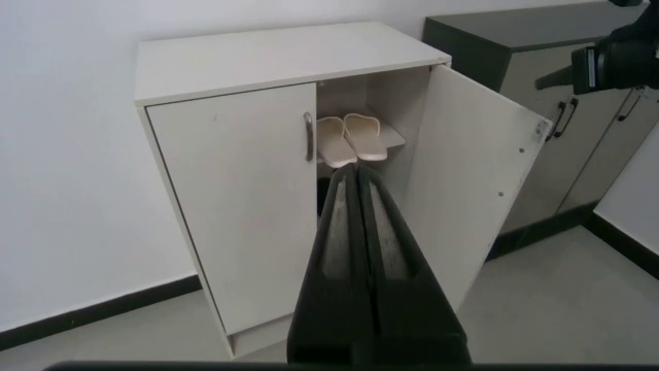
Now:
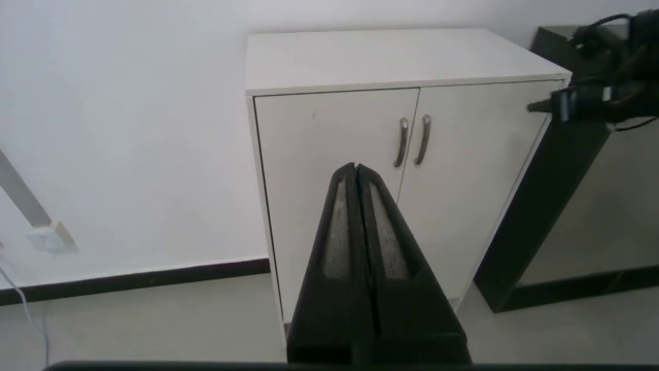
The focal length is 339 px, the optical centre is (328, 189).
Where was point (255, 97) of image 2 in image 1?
[147, 107]
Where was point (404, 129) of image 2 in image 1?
[308, 123]
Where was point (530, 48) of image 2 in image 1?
[419, 37]
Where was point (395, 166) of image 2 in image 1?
[308, 160]
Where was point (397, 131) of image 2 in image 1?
[303, 126]
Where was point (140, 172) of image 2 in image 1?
[37, 204]
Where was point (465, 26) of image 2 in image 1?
[360, 20]
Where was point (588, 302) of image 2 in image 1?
[506, 259]
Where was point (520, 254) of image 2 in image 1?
hidden
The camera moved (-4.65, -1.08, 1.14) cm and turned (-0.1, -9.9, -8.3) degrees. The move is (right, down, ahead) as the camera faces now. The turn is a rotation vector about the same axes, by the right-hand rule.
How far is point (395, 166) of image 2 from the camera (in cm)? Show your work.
Match in image 1: (308, 160)
Lens distortion: small
With the camera's turn undone = (308, 160) rotated by (0.1, 9.9, 8.3) degrees = (371, 161)
Parallax in x = 371 − 395 = -24 px
Pixels from centre = 371 − 328 = 43 px
Depth = (focal length × move right − pixels from centre × move ahead) / parallax = (339 × (-4.65) − 43 × 1.14) / (-24) = (-1576.35 − 49.02) / (-24) = -1625.37 / (-24) = 67.7 cm
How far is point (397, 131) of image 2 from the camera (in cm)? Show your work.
Match in image 1: (303, 126)
Lens distortion: small
With the camera's turn undone = (303, 126) rotated by (0.1, 9.9, 8.3) degrees = (371, 126)
Parallax in x = 371 − 397 = -26 px
Pixels from centre = 371 − 328 = 43 px
Depth = (focal length × move right − pixels from centre × move ahead) / parallax = (339 × (-4.65) − 43 × 1.14) / (-26) = (-1576.35 − 49.02) / (-26) = -1625.37 / (-26) = 62.5 cm
